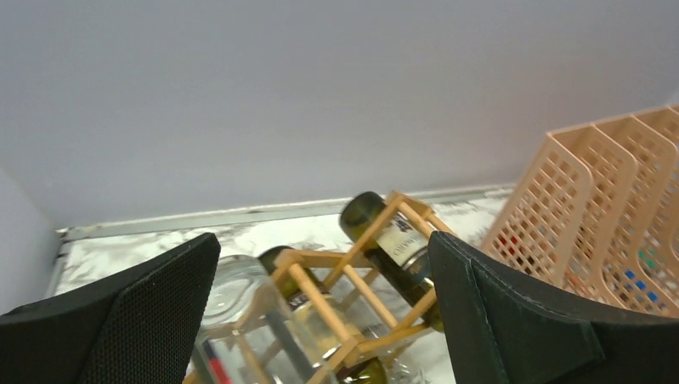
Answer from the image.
Operator: From the camera, how far is the spot at pixel (144,202)? I need it in m.
Robot: approx. 0.663 m
Operator: Camera-to-spot at pixel (138,209) range? I need it in m.
Robot: approx. 0.672 m
Operator: In the actual world, the spot at pixel (144,202) is how far from the spot at pixel (92,214)? I need it in m.
Robot: approx. 0.096 m
Operator: Could you estimate how far the spot at pixel (79,67) is from the camera? I need it in m.
Robot: approx. 0.471 m
Operator: Taking the spot at pixel (435,69) as the reference, how far behind it is the spot at pixel (92,214) in depth? I need it in m.
Robot: approx. 0.089 m
Operator: Give the 3D distance separating the spot at pixel (10,244) and the spot at pixel (452,109). I need it in m.
Robot: approx. 0.737 m
